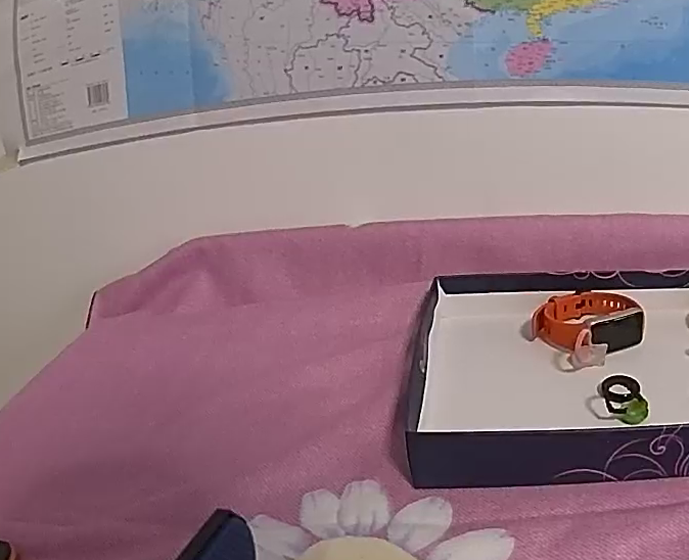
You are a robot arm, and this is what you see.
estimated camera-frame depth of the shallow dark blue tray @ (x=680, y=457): 24.5cm
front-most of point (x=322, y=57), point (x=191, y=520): Point (x=191, y=520)
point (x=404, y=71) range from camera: 48.9cm
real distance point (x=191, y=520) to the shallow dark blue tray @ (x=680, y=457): 23.0cm
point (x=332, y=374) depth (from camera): 39.0cm
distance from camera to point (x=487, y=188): 50.9cm
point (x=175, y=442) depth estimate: 34.2cm
